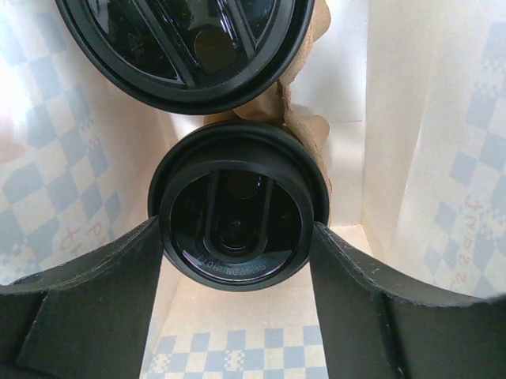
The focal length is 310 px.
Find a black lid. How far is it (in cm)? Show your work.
Pixel: (190, 57)
Opposite edges: (88, 56), (293, 56)
Apparent size = 293 − 88 = 205 px
Physical size ≈ 8.5 cm
Depth = focal length × physical size ÷ apparent size = 310 × 8.5 ÷ 205 = 12.9 cm
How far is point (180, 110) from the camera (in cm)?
13.7
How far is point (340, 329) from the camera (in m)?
0.101
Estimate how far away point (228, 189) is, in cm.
15.1
